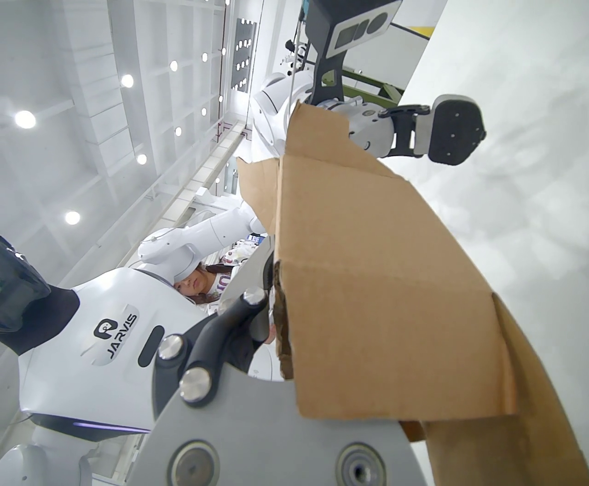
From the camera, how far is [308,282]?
59 mm

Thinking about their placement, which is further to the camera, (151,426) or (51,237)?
(51,237)

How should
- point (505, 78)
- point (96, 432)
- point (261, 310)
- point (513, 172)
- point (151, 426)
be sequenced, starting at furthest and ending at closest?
point (151, 426), point (96, 432), point (505, 78), point (513, 172), point (261, 310)

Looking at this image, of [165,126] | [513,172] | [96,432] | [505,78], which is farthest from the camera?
[165,126]

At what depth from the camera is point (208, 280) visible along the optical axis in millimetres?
1002

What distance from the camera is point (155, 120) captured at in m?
4.94

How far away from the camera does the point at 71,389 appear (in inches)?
11.31

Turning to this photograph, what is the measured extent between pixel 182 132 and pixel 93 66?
2596 millimetres

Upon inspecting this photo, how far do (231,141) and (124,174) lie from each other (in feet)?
10.90

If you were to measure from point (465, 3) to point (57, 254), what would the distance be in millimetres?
5646

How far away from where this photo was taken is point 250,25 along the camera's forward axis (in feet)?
18.53

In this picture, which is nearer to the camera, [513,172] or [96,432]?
[513,172]

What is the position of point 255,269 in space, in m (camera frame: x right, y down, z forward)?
(-0.015, 0.018, 0.100)

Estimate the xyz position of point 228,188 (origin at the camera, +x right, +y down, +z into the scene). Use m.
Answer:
(-1.794, -1.245, 6.684)

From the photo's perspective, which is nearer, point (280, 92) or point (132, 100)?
point (280, 92)

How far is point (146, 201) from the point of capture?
17.461 feet

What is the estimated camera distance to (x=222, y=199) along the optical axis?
6333 millimetres

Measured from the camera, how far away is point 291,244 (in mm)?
67

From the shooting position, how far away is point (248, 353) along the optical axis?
0.08 meters

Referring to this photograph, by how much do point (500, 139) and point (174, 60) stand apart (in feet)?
21.66

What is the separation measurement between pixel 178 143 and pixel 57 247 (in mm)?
3713

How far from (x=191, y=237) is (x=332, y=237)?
0.57 m

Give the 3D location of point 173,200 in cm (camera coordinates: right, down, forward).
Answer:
(-320.1, -78.5, 614.3)
